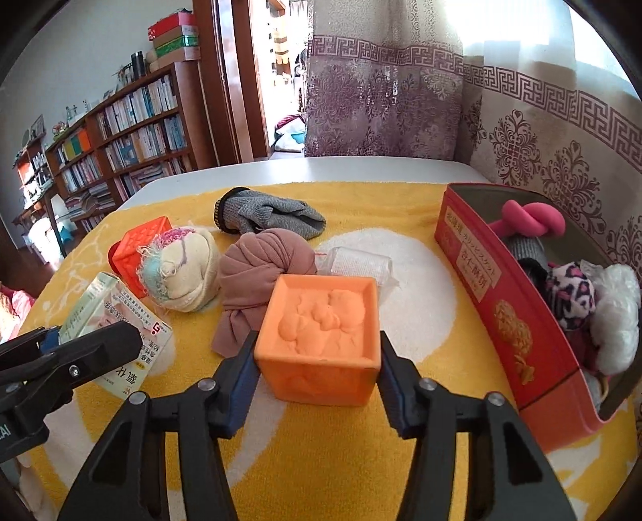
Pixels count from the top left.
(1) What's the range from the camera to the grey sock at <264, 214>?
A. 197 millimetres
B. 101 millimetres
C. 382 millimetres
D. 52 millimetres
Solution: A. 197 millimetres
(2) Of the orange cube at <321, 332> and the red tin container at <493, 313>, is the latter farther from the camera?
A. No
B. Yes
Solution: B. Yes
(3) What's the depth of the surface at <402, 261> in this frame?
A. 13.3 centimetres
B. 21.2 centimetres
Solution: B. 21.2 centimetres
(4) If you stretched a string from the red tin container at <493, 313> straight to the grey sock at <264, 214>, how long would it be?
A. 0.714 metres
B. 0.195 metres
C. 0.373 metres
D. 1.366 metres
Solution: B. 0.195 metres
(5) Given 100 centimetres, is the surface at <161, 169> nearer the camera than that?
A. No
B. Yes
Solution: A. No
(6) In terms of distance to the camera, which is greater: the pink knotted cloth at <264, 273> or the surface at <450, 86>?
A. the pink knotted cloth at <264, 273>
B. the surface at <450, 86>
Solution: B. the surface at <450, 86>
